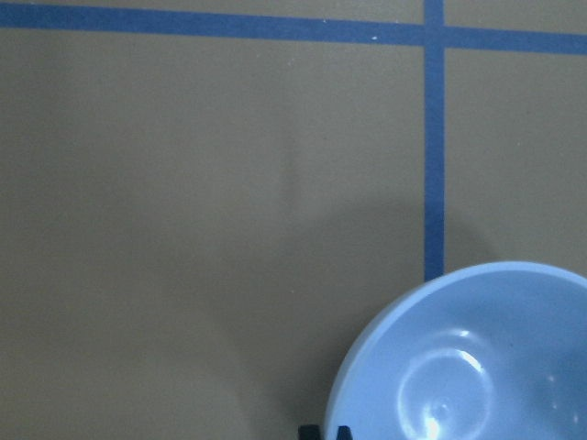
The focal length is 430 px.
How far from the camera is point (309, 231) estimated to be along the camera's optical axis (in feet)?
0.61

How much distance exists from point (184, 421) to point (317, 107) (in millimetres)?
147

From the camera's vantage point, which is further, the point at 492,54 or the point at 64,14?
the point at 492,54

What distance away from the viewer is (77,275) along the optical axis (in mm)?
173

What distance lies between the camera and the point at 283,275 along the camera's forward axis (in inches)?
7.33

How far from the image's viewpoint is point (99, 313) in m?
0.17

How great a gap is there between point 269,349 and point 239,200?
0.218 ft

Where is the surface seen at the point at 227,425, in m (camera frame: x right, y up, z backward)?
(-0.029, -0.088, -0.184)

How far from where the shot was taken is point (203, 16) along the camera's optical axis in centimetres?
17.8

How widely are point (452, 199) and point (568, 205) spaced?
6.1 centimetres

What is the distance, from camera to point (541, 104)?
0.20 metres

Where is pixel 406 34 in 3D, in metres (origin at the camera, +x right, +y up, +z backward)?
(0.051, 0.085, -0.192)

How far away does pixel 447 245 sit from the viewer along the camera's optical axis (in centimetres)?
19.8

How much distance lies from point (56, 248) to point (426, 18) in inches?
7.44

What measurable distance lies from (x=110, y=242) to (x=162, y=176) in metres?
0.03

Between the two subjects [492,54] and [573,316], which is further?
[492,54]

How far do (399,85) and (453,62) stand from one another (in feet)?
0.10

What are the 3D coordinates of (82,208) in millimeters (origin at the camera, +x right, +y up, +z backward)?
(-86, 5, -173)

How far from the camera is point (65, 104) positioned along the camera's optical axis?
171 mm

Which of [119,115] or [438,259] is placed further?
[438,259]

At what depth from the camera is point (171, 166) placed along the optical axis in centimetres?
17.8
